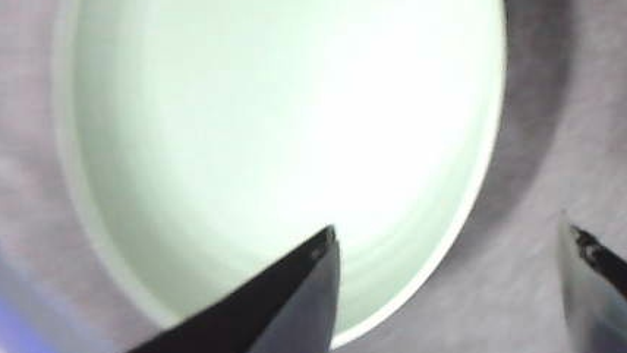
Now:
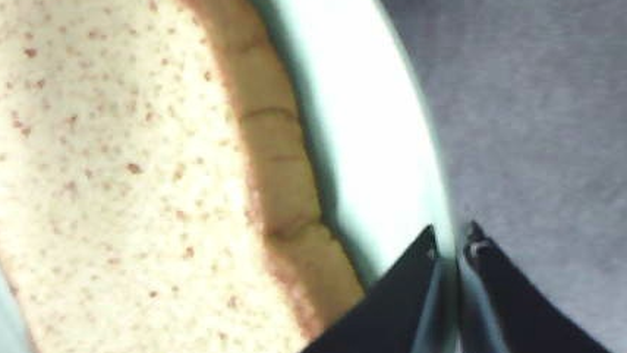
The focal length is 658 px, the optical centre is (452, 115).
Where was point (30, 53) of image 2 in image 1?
out of view
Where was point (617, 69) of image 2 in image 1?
[575, 103]
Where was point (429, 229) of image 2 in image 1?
on the gripper
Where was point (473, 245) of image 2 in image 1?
on the gripper
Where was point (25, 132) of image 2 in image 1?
out of view
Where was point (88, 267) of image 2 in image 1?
out of view
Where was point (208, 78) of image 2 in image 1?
out of view
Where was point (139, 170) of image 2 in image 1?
out of view
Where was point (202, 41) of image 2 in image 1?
out of view
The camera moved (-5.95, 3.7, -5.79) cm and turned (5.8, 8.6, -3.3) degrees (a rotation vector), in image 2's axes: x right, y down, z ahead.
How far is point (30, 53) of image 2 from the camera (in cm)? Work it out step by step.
Match in image 1: out of view, so can't triangulate
Depth ≈ 17.7 cm
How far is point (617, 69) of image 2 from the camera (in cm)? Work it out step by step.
Match in image 1: (575, 103)
Lens distortion: small
Corrected for the turn = (575, 103) rotated by (-5.8, -8.6, 3.3) degrees = (474, 174)
Disparity in x = 474 - 617 = -143 px
Pixels from centre = 474 - 452 = 22 px
Depth = (focal length × move right - pixels from centre × move ahead) / disparity = (658 × (-5.95) - 22 × (-5.79)) / (-143) = (-3915.1 - (-127.38)) / (-143) = -3787.72 / (-143) = 26.5 cm
